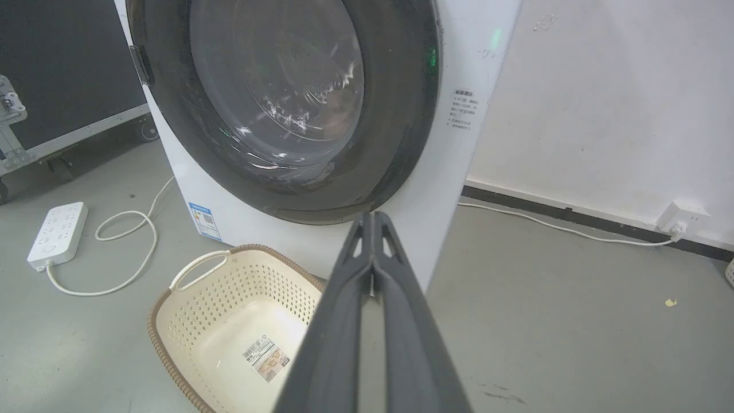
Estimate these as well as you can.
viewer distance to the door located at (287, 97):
18.3 inches
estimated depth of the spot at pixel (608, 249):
33.1 inches
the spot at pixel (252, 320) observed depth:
23.6 inches
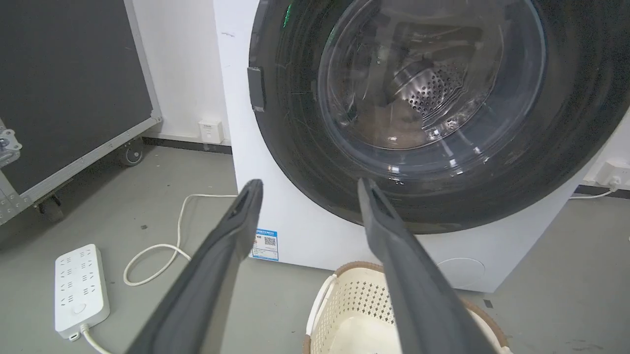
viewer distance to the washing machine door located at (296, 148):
15.4 inches
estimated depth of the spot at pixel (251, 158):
17.7 inches
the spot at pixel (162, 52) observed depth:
36.7 inches
